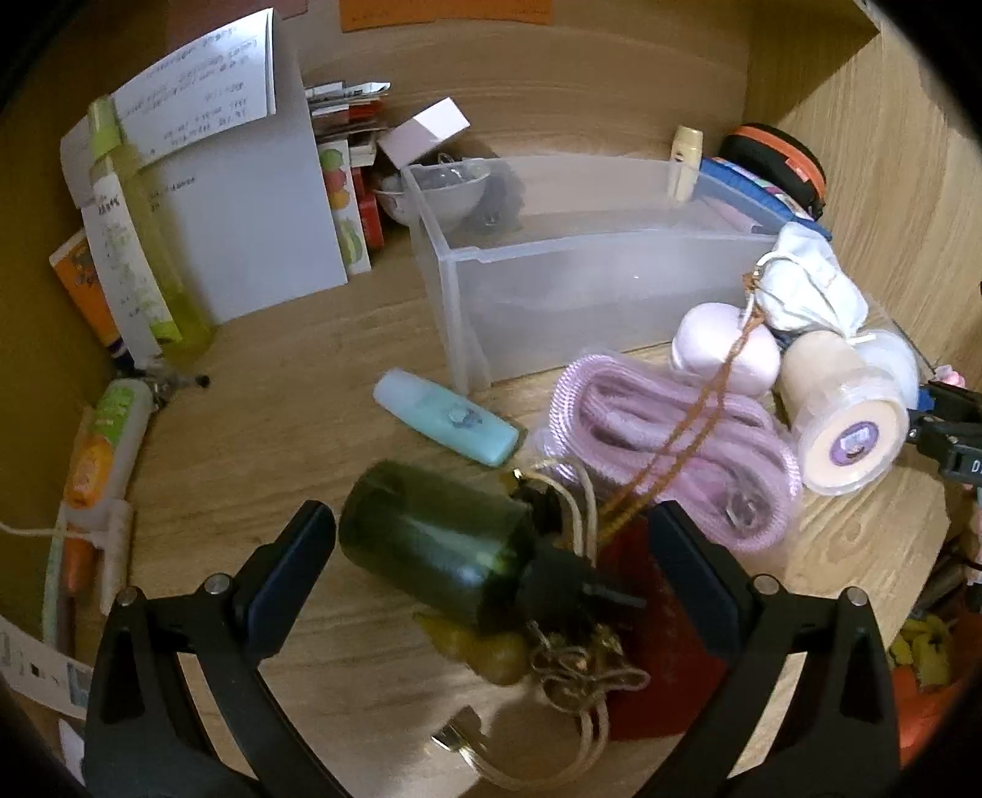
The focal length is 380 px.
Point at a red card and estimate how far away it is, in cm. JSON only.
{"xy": [663, 650], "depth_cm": 8.7}
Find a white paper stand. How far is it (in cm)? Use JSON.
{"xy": [245, 203], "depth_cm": 19.5}
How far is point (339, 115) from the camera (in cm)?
18.4
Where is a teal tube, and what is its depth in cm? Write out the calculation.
Location: (447, 423)
Endpoints: (433, 440), (457, 394)
Span in the image = √((457 − 433)² + (440 − 394)²) = 52 px
Physical span ≈ 2.3 cm
Distance = focal length × physical span / span in the image = 380 × 2.3 / 52 = 16.8 cm
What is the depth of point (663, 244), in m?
0.147
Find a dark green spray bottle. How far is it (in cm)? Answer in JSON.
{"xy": [442, 546], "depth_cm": 9.5}
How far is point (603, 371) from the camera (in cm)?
16.2
